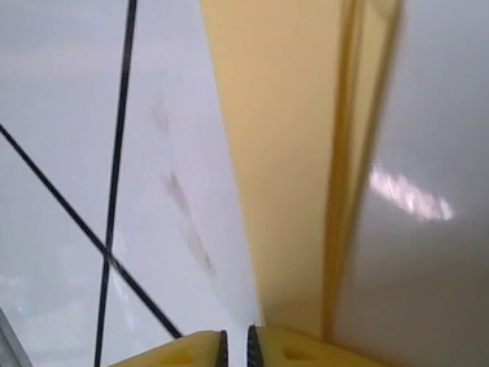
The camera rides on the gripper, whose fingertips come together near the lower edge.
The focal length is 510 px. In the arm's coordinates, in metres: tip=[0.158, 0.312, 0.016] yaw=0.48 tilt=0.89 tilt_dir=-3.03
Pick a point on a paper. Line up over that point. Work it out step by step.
Paper: pixel (269, 44)
Spot straight below the gripper: (270, 341)
Offset right in the image ~ 0.006 m
Offset up in the image ~ 0.055 m
Image right, in the arm's axes = (cos(yaw), sin(yaw)) = (cos(0.48), sin(0.48)) = (0.887, 0.462)
Image up, in the arm's axes = (-sin(yaw), cos(yaw)) = (-0.462, 0.887)
Move = offset right * image right + offset up * image up = 0.006 * (0.887, 0.462) + 0.055 * (-0.462, 0.887) = (-0.020, 0.052) m
Goal = tip + move = (0.158, 0.312) + (-0.020, 0.052) = (0.138, 0.364) m
Distance to move = sqrt((-0.020)**2 + 0.052**2) = 0.056 m
Lined up to begin with (within 0.02 m)? 0.056 >= 0.02, so no
